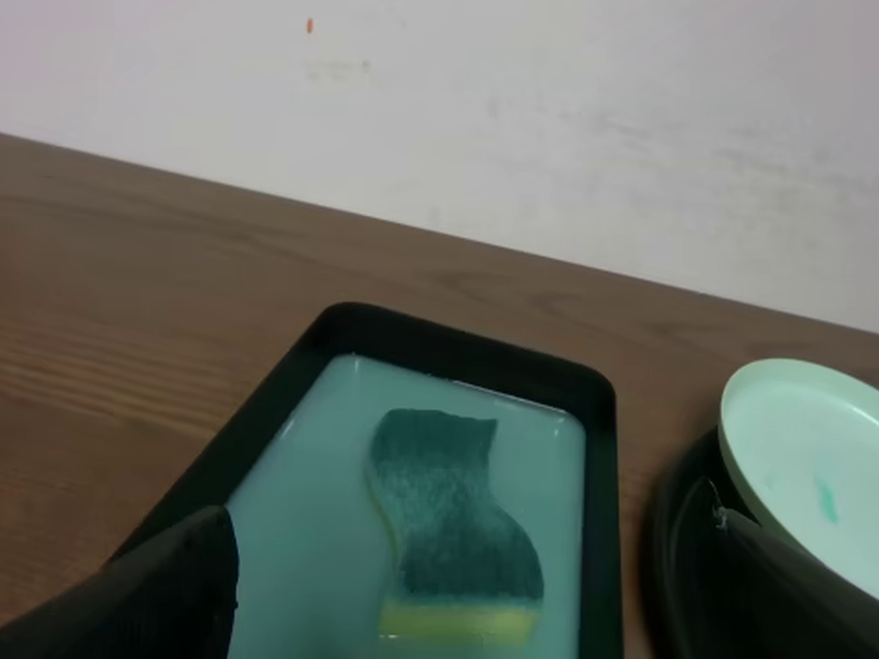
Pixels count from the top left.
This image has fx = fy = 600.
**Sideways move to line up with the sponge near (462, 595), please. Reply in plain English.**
0.2 cm left to line up with the sponge near (462, 595).

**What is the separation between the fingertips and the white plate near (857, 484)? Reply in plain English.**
Something like 37.3 cm.

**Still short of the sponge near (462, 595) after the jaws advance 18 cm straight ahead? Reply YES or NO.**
NO

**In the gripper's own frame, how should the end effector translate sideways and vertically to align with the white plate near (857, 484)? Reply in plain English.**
The sideways and vertical offset from the gripper's axis to the white plate near (857, 484) is 24.4 cm right and 17.7 cm down.

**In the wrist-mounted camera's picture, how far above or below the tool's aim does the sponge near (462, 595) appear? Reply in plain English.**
Around 12.8 cm down, I think.

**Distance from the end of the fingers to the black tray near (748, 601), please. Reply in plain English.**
Distance is 4.2 cm.

